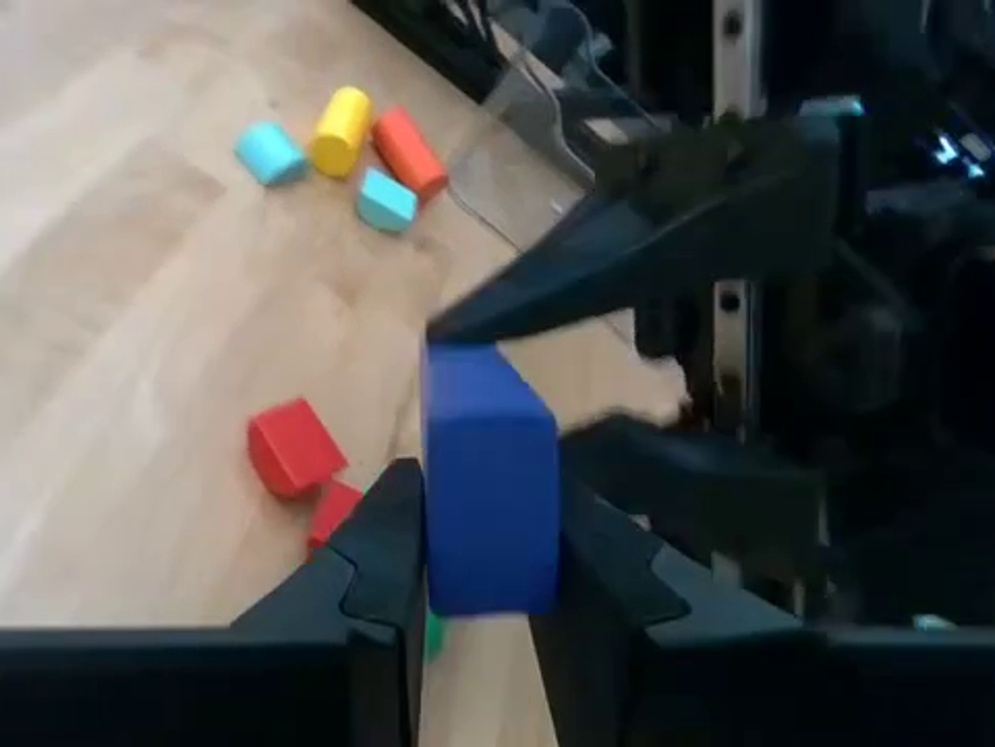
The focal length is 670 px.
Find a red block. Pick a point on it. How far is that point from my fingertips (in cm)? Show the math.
Where the fingertips would meet: pixel (464, 497), depth ≈ 11.0 cm
Red block: pixel (297, 457), depth ≈ 28.3 cm
Ahead = object depth - fingertip depth = 28.3 - 11.0 = 17.3 cm
Right of the fingertips ≈ -5.4 cm
Down from the fingertips ≈ 1.4 cm
Straight-line distance = sqrt(ahead^2 + right^2 + down^2) = sqrt(17.3^2 + (-5.4)^2 + 1.4^2) = 18.2 cm
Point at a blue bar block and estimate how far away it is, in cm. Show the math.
Position in the image: (274, 158)
Edges: (249, 131), (291, 179)
Span in the image = sqrt((291 - 249)^2 + (179 - 131)^2) = 64 px
Actual span ≈ 3.5 cm
Depth = focal length * actual span / span in the image = 670 * 3.5 / 64 = 36.6 cm
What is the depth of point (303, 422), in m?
0.29
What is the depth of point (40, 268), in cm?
28.4
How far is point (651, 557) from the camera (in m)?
0.07
